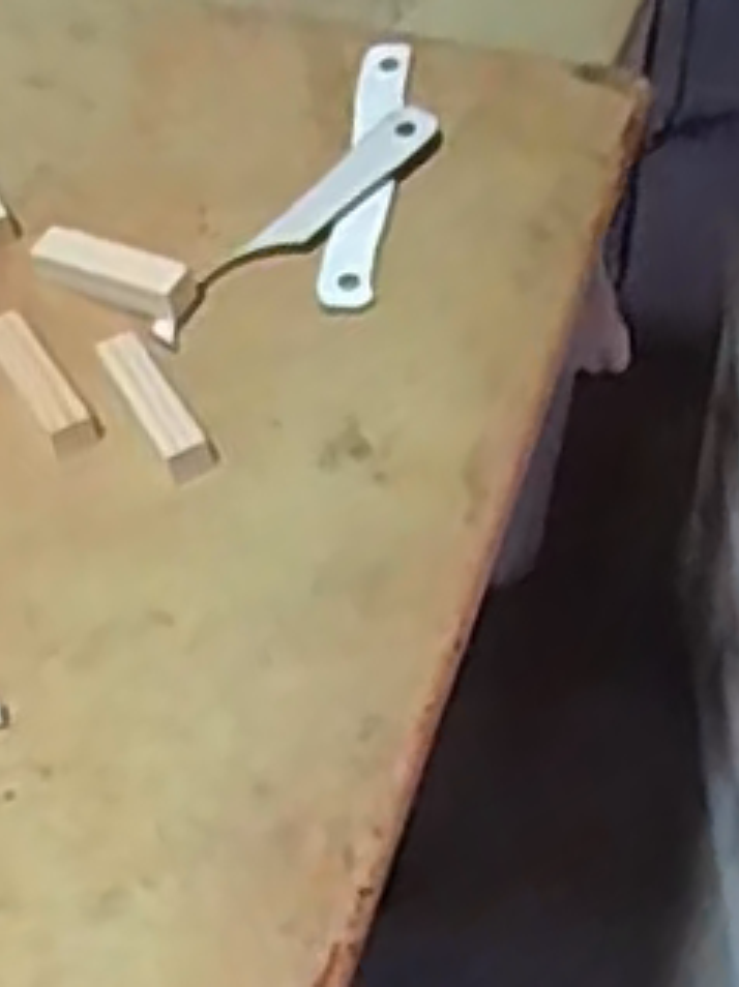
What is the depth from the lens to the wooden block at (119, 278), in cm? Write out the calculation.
Edge pixels: (30, 248), (187, 298)
True span parallel to the image plane: about 3.9 cm
Span in pixels = sqrt((187 - 30)^2 + (298 - 248)^2) = 165 px
Focal length: about 1780 px
Depth = focal length * true span / span in pixels = 1780 * 3.9 / 165 = 42.1 cm
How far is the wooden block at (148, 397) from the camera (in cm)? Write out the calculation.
Edge pixels: (111, 336), (202, 472)
True span parallel to the image plane: about 3.6 cm
Span in pixels = sqrt((202 - 111)^2 + (472 - 336)^2) = 164 px
Depth = focal length * true span / span in pixels = 1780 * 3.6 / 164 = 39.1 cm
